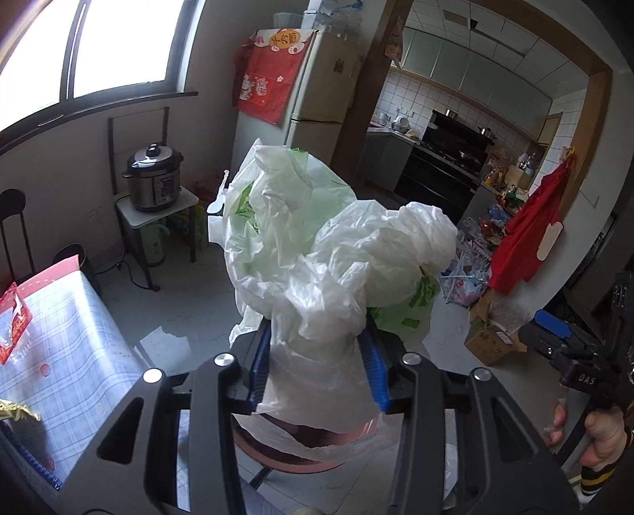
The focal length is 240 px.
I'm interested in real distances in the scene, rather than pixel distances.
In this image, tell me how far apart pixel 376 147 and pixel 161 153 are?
7.847ft

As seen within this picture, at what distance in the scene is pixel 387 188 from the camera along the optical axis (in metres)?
3.00

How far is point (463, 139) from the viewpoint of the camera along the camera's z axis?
245.3cm

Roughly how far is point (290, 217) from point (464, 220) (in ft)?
9.53

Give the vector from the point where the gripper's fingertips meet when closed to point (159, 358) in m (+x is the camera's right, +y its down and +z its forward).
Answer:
(-0.719, 0.440, 0.736)

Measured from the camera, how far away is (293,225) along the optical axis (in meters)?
0.11

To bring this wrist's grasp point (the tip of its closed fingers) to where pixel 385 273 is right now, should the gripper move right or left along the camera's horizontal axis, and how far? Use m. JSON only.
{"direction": "right", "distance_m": 0.029}

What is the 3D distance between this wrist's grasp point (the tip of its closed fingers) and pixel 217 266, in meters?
1.40

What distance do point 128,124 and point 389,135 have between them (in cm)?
270.6

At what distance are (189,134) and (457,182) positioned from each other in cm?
273.6

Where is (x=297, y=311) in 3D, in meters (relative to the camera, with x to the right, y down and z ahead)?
(-0.008, 0.022, 0.093)

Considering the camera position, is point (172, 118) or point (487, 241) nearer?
point (172, 118)

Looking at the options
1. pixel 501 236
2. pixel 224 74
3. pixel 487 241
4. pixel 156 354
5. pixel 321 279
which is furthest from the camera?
pixel 487 241

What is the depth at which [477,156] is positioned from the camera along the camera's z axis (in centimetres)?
241.9

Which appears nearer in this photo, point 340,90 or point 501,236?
point 340,90

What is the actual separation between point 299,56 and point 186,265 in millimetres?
1325

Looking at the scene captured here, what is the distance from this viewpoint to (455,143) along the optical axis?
2512 mm

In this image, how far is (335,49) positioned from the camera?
0.91 metres

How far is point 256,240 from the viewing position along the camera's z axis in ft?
0.35

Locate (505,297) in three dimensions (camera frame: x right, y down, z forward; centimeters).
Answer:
(133.5, 30.6, 133.1)

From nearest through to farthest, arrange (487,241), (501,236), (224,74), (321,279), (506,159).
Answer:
(321,279), (224,74), (501,236), (487,241), (506,159)

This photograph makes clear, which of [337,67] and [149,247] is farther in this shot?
[149,247]

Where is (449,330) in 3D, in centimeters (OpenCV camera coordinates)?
(95.4, 55.0, 151.1)

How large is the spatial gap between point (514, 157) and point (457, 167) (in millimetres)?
1011

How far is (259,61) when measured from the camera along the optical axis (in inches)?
40.46

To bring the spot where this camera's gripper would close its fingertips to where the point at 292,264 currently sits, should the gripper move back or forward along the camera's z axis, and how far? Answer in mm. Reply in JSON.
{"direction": "back", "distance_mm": 29}

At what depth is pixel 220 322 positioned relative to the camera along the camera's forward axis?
1.13m
